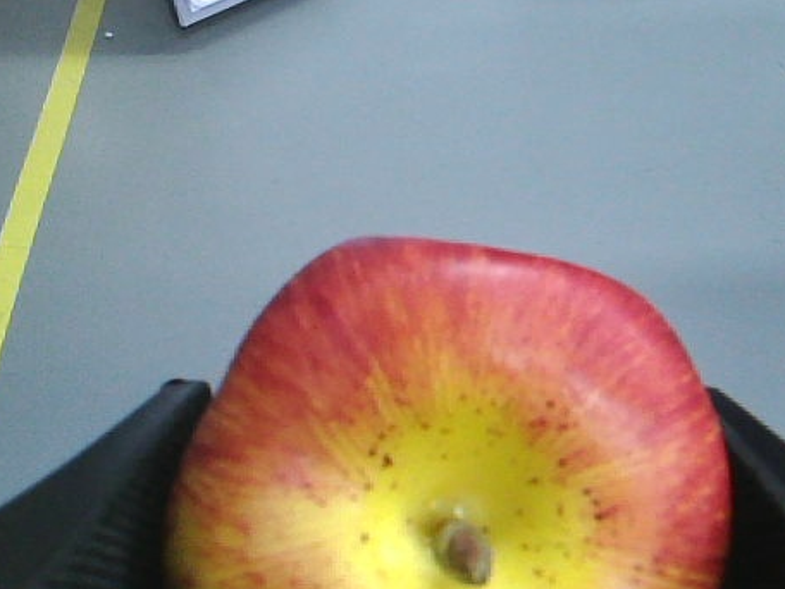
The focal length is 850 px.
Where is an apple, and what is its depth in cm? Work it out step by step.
Location: (455, 465)
Endpoints: (185, 455), (725, 455)
Size in pixels = 725 - 185 = 540 px
Actual size ≈ 6.8 cm
Distance from the camera = focal length · actual size / size in pixels = 850 · 6.8 / 540 = 10.7 cm
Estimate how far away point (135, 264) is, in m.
1.34
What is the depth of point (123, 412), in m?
1.20
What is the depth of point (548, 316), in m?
0.10
